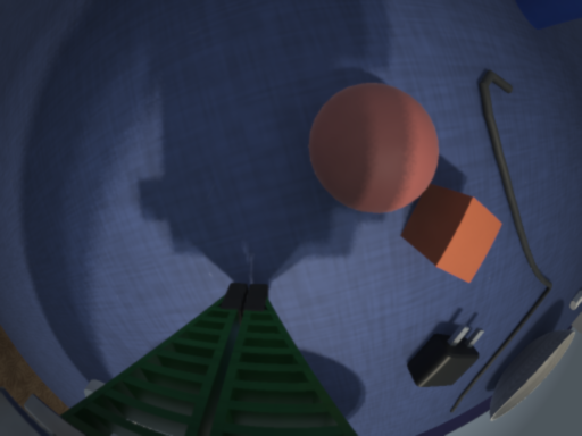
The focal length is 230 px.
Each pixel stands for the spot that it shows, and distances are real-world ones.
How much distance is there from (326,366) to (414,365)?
5.9 centimetres

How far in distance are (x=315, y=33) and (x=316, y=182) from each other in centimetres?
6.2

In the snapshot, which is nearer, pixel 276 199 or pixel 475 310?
pixel 276 199

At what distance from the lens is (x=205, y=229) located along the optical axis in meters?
0.093

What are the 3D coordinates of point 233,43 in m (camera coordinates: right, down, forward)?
(-0.023, -0.069, 0.071)

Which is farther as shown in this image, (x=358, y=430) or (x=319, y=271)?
(x=358, y=430)

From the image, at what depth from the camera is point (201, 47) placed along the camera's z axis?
7.1cm

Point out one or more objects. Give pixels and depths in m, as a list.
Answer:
- plug [445,358]: 0.094 m
- block [451,231]: 0.065 m
- ball [373,148]: 0.047 m

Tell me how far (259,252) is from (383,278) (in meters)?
0.059

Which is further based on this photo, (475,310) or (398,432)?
(398,432)

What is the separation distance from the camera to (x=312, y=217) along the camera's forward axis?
0.092m

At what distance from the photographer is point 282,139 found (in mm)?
83

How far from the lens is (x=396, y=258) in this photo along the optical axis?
3.84 inches

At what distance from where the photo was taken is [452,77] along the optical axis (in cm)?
7.3

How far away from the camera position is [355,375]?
0.123 m

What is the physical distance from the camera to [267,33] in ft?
0.229

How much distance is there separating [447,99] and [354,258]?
0.279 feet

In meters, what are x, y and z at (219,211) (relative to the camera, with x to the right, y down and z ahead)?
(-0.029, -0.003, 0.090)
